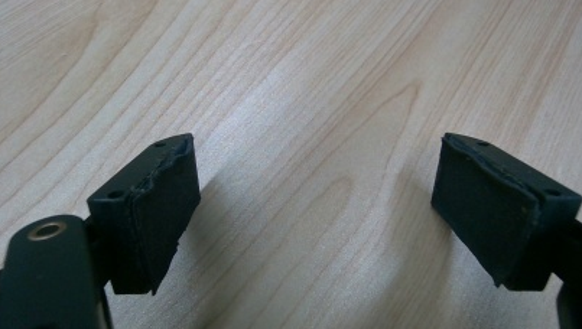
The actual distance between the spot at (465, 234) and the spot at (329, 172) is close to 4.4 cm.
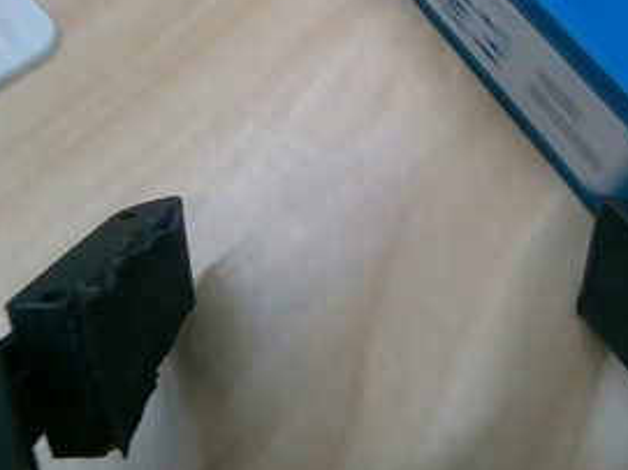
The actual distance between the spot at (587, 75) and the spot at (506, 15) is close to 2.3 cm.
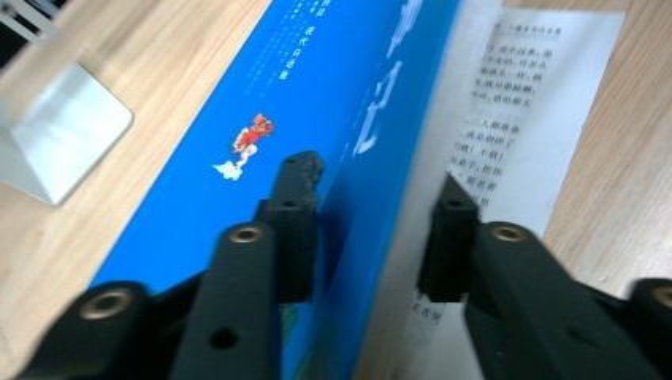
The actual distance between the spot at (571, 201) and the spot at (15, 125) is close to 42.1 cm.
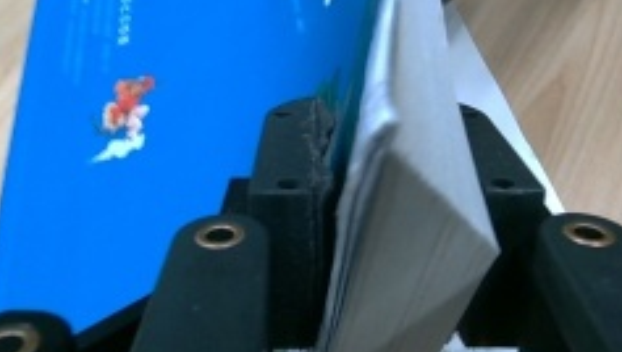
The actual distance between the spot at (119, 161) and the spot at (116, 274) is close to 3.8 cm.
